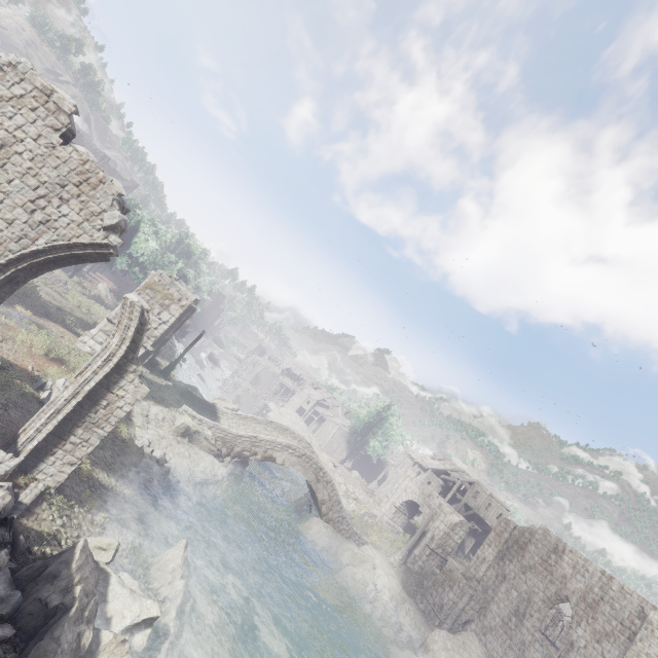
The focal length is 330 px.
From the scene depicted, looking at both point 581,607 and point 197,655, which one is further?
point 581,607

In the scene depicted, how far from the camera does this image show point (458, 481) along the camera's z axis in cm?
4206

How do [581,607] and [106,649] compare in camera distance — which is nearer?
[106,649]

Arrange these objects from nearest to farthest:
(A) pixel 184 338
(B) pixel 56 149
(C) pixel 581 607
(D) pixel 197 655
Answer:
(B) pixel 56 149, (D) pixel 197 655, (C) pixel 581 607, (A) pixel 184 338

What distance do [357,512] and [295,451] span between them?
577 inches

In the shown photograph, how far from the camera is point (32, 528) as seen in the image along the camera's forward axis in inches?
325

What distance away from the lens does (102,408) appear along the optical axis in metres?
9.63

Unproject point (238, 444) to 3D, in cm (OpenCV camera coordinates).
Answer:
(-653, 829, 2359)

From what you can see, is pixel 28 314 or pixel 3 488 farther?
pixel 28 314

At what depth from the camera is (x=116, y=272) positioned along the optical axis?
61.7m

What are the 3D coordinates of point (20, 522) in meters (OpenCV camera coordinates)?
(-7.57, 4.75, 8.06)

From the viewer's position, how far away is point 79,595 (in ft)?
23.2

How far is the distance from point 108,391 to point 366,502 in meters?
35.8

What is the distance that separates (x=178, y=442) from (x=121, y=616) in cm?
1172

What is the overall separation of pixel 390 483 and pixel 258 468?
2352 centimetres

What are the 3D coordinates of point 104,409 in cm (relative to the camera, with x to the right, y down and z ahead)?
(-659, 237, 966)

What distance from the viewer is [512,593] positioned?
76.8ft

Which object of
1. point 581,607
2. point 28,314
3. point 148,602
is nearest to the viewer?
point 148,602

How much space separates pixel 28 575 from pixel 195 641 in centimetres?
682

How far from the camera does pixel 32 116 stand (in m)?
8.14

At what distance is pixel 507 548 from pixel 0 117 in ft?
117

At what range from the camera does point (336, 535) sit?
86.3ft

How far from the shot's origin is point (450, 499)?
143 ft
